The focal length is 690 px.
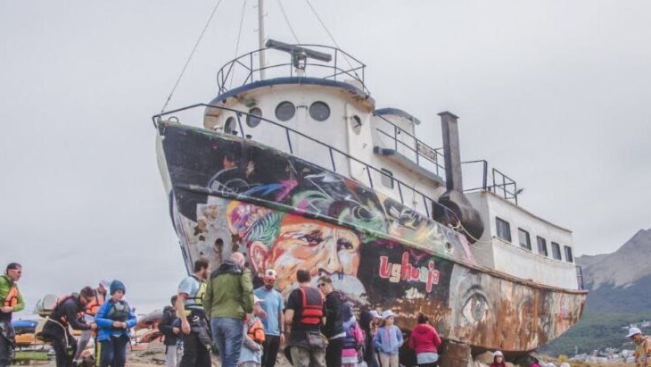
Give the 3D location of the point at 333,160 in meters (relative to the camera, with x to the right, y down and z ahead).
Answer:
(0.17, -0.50, 15.08)

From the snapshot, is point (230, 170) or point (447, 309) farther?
point (447, 309)

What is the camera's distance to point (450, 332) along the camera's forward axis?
15970 millimetres

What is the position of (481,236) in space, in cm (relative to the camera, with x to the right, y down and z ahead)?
(439, 149, 1917)

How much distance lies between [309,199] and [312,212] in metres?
0.26

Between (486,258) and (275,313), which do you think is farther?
(486,258)

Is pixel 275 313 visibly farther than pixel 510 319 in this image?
No

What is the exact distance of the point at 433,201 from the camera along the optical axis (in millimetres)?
17934

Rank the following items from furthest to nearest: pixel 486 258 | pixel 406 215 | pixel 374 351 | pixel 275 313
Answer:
1. pixel 486 258
2. pixel 406 215
3. pixel 374 351
4. pixel 275 313

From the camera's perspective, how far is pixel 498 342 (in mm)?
18226

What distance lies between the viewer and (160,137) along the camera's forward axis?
13.3 metres

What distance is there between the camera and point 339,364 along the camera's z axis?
374 inches

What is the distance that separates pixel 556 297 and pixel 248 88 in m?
13.5

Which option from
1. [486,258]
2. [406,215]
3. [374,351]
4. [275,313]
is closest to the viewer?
[275,313]

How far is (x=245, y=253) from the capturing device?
12.9 meters

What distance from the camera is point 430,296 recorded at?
15.4 meters

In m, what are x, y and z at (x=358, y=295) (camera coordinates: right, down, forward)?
(0.66, 2.23, 13.76)

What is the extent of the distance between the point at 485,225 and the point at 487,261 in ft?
3.58

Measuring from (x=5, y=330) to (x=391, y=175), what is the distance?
10.5m

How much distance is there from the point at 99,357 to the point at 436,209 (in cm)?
1090

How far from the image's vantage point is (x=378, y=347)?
12349 millimetres

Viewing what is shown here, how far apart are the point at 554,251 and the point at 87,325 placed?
18.4 meters

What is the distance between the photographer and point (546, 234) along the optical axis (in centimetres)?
2376
